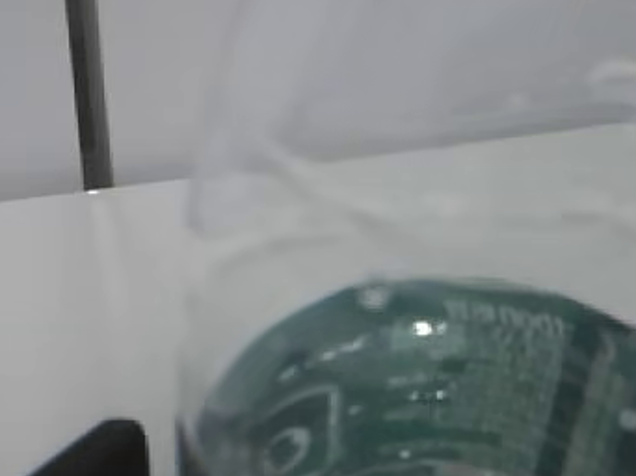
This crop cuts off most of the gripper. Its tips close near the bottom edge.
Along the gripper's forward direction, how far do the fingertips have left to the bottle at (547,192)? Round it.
21 cm.
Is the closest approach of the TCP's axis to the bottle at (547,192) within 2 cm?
No.
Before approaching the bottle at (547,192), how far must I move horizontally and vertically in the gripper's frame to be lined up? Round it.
Right: 3 cm and down: 4 cm.
